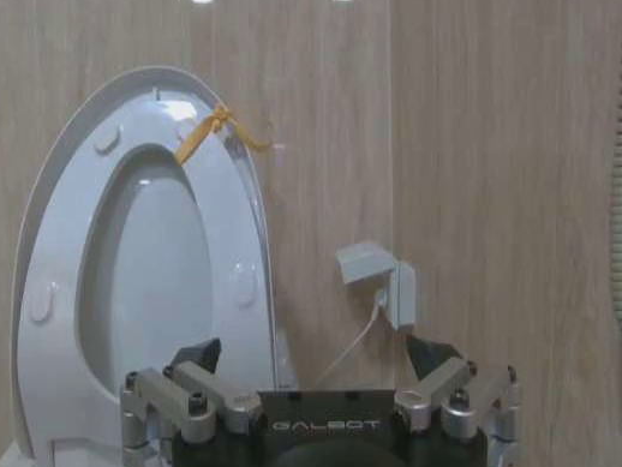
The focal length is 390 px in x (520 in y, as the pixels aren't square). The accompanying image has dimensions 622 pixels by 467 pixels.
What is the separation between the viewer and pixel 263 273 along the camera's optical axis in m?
0.57

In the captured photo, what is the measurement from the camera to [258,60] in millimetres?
883

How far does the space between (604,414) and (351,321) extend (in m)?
0.62

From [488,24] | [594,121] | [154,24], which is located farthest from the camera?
[154,24]

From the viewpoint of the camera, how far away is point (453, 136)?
63.1cm

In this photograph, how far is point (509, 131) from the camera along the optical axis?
48.5 centimetres

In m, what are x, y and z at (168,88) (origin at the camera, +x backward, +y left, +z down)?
(-0.630, 0.234, -0.179)

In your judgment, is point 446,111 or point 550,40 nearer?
point 550,40

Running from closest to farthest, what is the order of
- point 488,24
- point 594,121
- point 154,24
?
1. point 594,121
2. point 488,24
3. point 154,24

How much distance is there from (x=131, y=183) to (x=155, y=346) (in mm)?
198

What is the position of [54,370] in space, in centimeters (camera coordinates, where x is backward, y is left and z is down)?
(-54.7, 36.8, 14.7)

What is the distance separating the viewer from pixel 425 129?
0.74 m

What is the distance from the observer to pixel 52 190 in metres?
0.57

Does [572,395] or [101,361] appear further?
[101,361]

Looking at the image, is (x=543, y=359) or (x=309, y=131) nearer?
(x=543, y=359)

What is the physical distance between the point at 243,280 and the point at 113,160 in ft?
0.80

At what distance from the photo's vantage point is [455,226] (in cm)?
63.2

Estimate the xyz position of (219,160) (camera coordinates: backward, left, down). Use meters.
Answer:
(-0.603, 0.144, -0.086)

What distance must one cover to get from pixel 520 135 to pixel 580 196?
4.15 inches

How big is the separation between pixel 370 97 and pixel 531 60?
0.50 m

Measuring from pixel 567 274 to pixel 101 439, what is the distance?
62.2 cm

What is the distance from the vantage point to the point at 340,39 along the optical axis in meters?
0.90

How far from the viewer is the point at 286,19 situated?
2.882 feet
